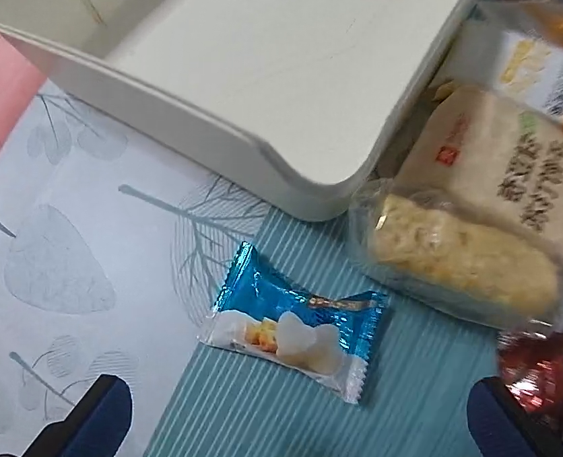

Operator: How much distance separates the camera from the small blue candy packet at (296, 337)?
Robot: ~0.172 m
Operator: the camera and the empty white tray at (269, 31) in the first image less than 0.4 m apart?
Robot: yep
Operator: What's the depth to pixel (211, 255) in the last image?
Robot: ~0.207 m
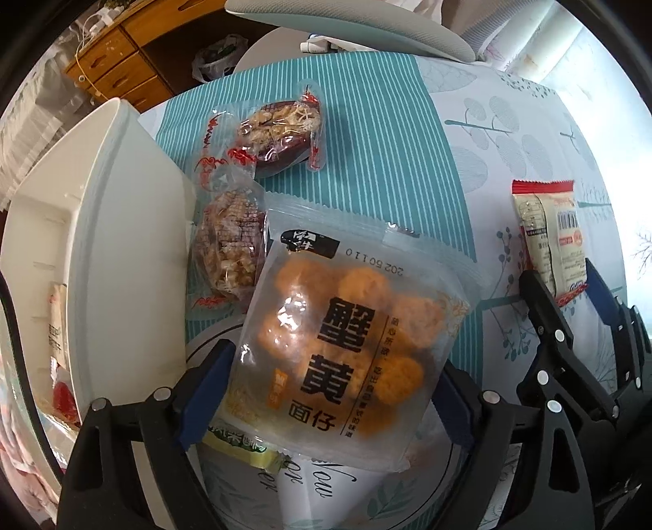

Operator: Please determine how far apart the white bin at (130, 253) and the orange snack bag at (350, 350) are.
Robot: ~0.099 m
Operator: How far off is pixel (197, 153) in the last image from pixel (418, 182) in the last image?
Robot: ~0.135 m
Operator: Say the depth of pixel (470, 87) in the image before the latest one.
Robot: ~0.174 m
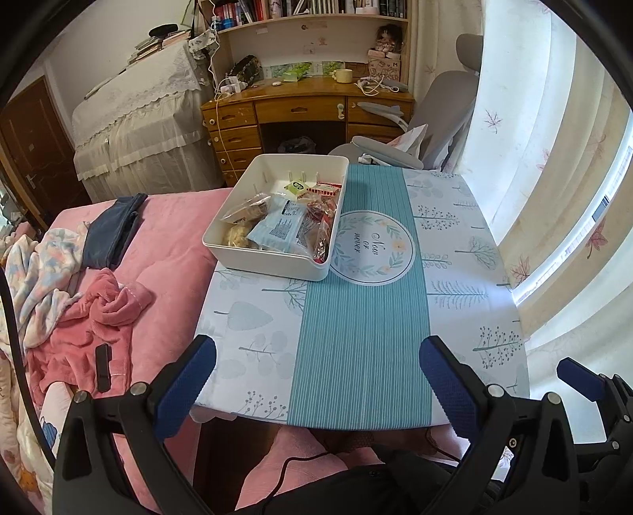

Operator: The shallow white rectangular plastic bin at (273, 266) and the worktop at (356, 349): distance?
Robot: ~0.205 m
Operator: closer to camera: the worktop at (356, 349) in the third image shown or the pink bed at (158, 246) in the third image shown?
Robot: the worktop
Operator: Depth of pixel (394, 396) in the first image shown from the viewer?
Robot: ~0.179 m
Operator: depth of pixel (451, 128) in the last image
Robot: ~0.576 m
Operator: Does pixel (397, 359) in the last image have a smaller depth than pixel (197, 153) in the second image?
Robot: nope
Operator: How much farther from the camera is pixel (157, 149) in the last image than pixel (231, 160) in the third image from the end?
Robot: 1.023 m
